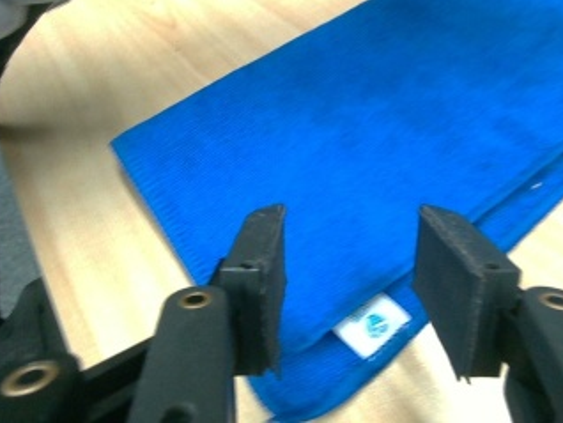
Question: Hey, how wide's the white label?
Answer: ~14 mm

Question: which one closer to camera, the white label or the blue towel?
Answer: the white label

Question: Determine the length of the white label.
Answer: ~22 mm

